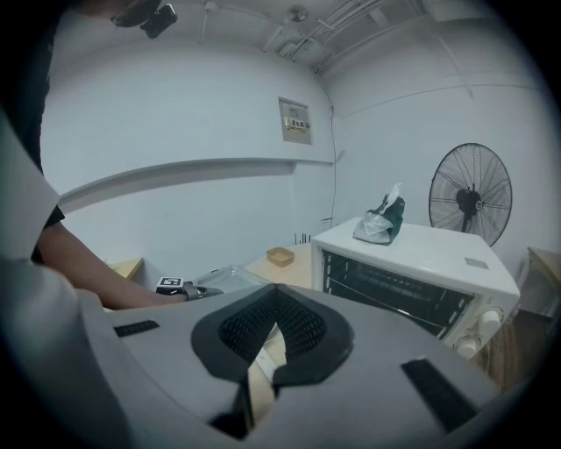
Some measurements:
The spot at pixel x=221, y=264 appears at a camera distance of 1.31 m.
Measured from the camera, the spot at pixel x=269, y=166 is 1.43 m away.
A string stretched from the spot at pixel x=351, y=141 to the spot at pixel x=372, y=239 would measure 1.83 m.
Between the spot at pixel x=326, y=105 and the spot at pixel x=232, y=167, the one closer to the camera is the spot at pixel x=232, y=167.
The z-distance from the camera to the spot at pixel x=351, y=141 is 1.46 m.
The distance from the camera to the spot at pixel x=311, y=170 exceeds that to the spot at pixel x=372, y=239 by 1.38 m.
